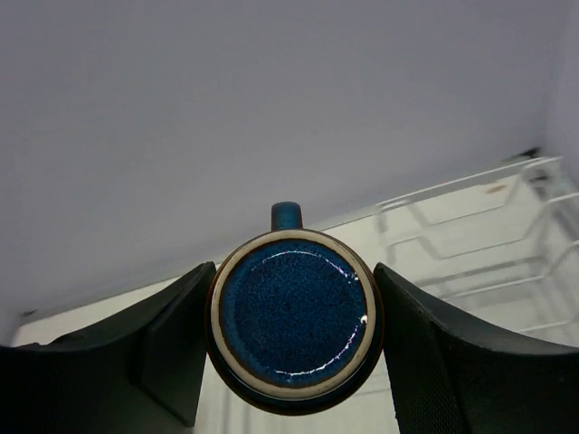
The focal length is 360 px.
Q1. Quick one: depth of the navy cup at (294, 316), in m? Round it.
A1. 0.11 m

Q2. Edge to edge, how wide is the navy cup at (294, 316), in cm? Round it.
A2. 6 cm

